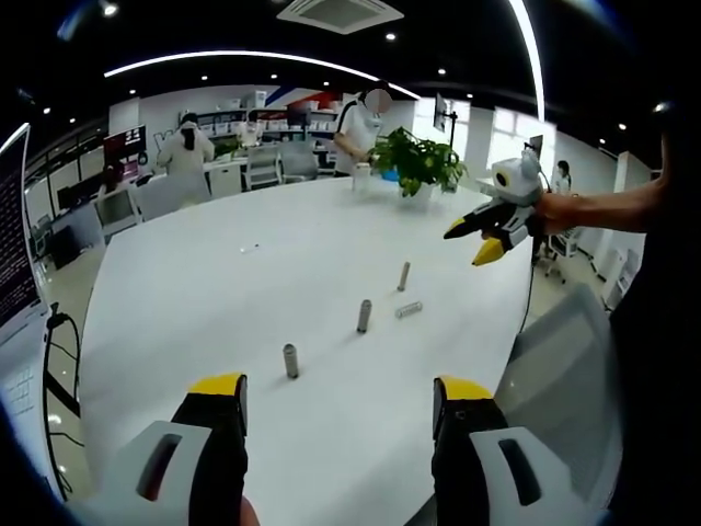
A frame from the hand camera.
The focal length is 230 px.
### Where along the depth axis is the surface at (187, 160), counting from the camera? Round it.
Around 174 centimeters

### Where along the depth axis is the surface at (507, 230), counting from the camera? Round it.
Around 25 centimeters

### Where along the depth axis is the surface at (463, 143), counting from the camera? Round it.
Around 462 centimeters

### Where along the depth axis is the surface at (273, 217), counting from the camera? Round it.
Around 74 centimeters

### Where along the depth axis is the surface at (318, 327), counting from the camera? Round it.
Around 35 centimeters

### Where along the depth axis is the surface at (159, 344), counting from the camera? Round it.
Around 27 centimeters

